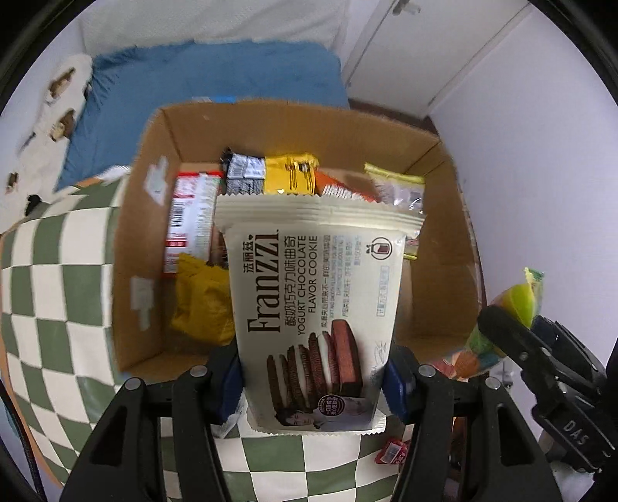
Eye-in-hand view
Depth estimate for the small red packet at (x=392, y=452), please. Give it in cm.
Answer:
23.6cm
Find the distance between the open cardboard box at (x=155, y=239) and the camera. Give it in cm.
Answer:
19.7cm
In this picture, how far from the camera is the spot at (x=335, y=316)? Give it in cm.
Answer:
7.6cm
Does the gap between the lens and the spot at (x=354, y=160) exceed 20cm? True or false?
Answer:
True
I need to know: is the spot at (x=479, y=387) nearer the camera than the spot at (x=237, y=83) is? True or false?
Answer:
True
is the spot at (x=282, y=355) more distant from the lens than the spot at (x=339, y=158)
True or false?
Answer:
False
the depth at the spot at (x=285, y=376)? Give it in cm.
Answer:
7.9cm
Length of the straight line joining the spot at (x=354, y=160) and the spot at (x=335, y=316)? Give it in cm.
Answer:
24.0cm
